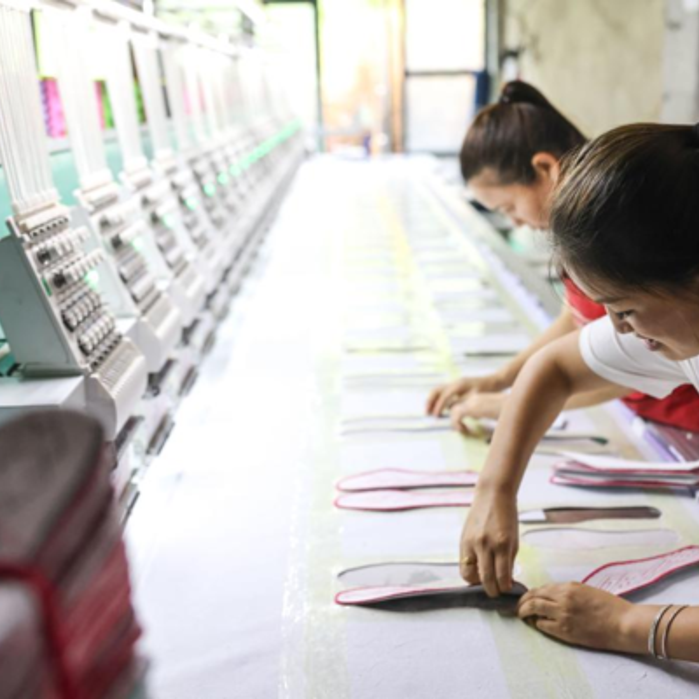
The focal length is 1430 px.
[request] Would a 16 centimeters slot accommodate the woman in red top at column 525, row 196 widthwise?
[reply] no
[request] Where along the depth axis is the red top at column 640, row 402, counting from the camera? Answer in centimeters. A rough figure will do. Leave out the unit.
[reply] 252
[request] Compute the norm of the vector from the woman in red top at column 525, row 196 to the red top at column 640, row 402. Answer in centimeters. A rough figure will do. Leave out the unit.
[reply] 43
